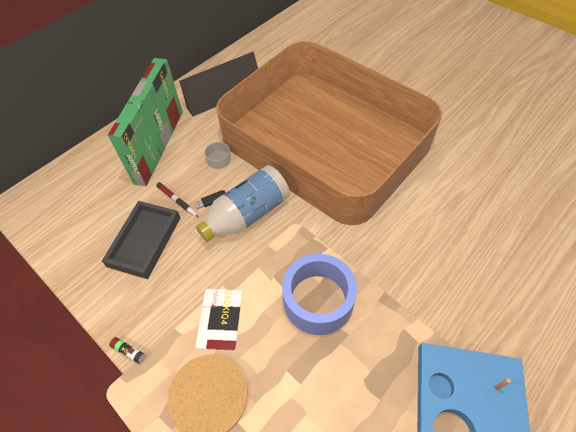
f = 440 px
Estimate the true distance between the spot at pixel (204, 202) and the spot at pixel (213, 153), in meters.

0.11

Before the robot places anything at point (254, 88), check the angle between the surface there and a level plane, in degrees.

90

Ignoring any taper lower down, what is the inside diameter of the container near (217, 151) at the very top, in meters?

0.04

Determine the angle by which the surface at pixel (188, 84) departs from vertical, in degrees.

22

